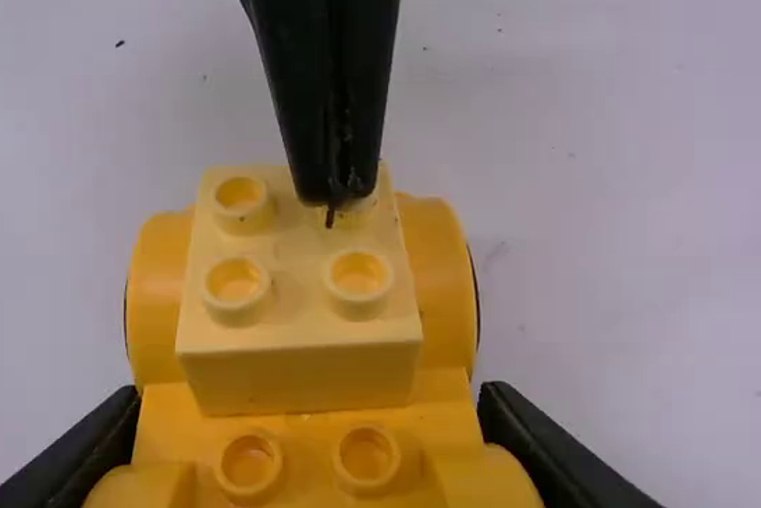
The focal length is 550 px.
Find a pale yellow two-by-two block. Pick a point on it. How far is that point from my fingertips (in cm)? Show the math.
Where the fingertips would meet: pixel (321, 416), depth ≈ 9.5 cm
Pale yellow two-by-two block: pixel (298, 362), depth ≈ 7.6 cm
Forward = object depth − fingertip depth = 7.6 − 9.5 = -1.9 cm
Right of the fingertips ≈ -0.3 cm
Down from the fingertips ≈ -1.5 cm
Total distance = √(forward² + right² + down²) = √((-1.9)² + (-0.3)² + (-1.5)²) = 2.4 cm
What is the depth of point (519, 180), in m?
0.141
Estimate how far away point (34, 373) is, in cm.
11.3
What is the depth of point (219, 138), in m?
0.155
